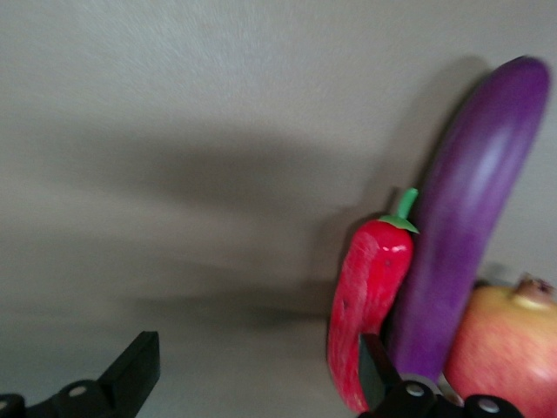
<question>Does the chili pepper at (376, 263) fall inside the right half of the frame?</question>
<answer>yes</answer>
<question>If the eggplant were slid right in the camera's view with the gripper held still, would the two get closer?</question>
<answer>no</answer>
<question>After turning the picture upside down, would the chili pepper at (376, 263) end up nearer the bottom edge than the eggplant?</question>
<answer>no</answer>
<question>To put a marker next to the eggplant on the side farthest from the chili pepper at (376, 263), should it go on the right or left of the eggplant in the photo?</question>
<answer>right</answer>
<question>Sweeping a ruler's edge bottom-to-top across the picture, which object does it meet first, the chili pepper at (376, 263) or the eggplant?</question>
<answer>the chili pepper</answer>
